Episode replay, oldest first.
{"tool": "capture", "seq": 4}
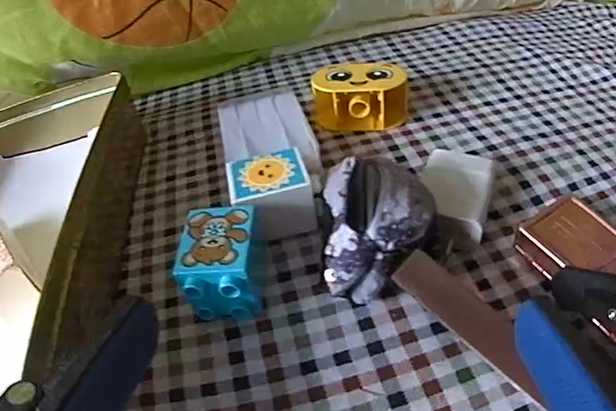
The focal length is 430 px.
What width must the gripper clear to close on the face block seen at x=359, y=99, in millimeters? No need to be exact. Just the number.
62
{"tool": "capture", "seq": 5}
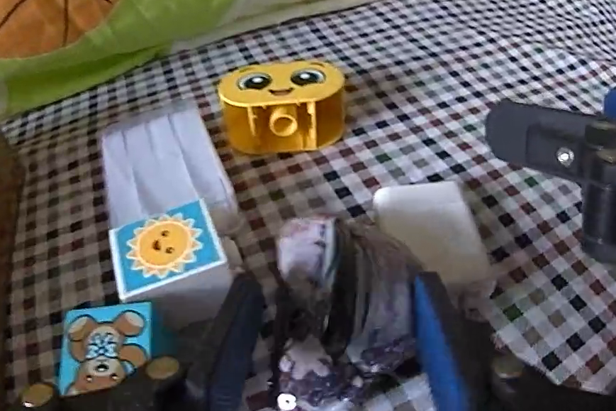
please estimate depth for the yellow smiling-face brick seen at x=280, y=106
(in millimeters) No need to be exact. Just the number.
202
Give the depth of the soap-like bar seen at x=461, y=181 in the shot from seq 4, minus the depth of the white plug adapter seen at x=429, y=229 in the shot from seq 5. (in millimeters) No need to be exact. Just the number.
51
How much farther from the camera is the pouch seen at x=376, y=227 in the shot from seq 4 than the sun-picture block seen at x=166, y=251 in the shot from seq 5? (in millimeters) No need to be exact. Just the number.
26
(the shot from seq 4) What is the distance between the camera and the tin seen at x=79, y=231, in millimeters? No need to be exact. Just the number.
166
